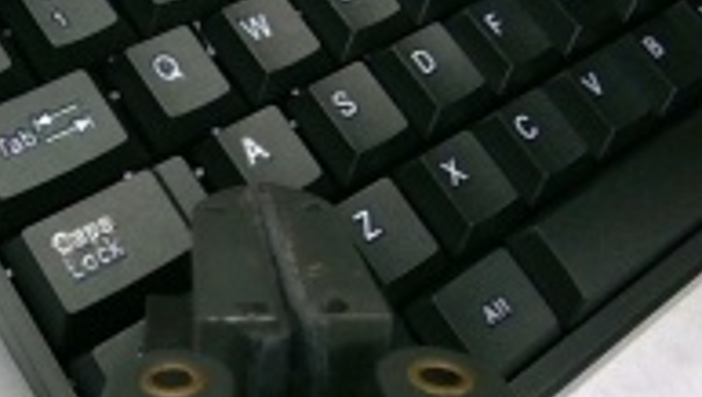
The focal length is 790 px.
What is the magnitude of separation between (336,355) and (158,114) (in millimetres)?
60

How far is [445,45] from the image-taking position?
0.476 feet

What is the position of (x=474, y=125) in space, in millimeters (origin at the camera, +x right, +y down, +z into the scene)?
(20, -12, 142)

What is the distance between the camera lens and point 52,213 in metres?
0.11

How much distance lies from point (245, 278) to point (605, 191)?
0.09 m

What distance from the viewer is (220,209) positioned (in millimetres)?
92

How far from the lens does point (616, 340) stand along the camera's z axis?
140 mm

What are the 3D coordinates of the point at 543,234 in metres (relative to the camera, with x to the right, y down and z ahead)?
(0.031, 0.006, 0.138)

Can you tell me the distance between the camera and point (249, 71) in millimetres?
130

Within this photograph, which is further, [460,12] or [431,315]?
[460,12]

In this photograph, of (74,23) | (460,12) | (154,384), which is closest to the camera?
(154,384)

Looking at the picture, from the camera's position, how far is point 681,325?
0.541ft

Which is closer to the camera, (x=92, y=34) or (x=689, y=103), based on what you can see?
(x=92, y=34)

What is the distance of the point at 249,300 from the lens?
7.6 centimetres

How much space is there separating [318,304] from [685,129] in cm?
10.9

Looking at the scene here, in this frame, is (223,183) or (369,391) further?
(223,183)

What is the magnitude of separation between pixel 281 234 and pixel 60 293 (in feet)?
0.12

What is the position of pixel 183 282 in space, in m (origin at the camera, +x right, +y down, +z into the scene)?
(-0.025, 0.012, 0.114)

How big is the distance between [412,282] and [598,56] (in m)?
0.06

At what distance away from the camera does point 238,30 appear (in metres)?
0.13

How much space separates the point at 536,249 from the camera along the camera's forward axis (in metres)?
0.14

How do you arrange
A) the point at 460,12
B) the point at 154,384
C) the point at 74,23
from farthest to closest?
the point at 460,12 > the point at 74,23 > the point at 154,384
